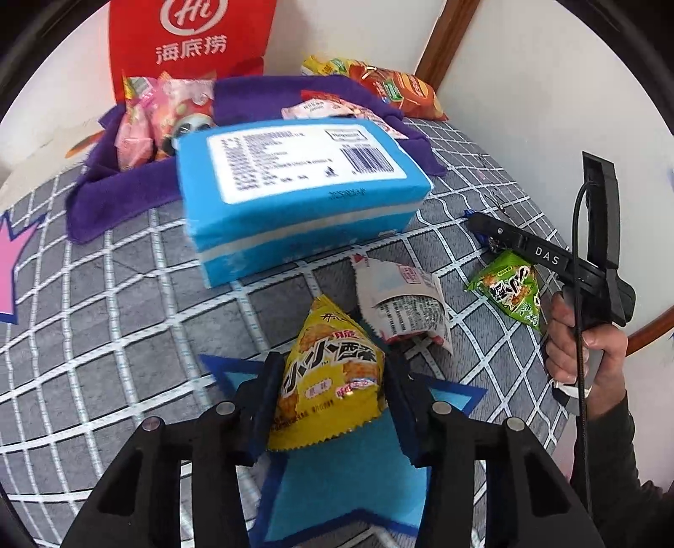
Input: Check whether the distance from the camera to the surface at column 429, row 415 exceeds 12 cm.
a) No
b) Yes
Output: a
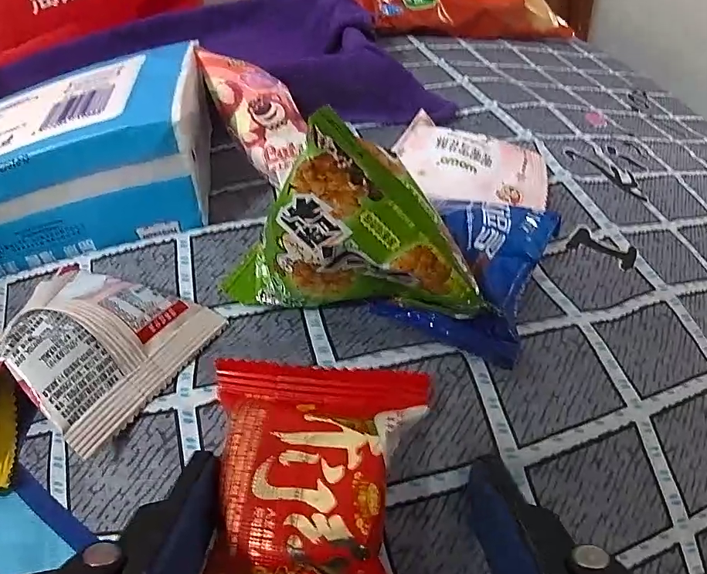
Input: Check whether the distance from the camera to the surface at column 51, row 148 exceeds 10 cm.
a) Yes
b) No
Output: a
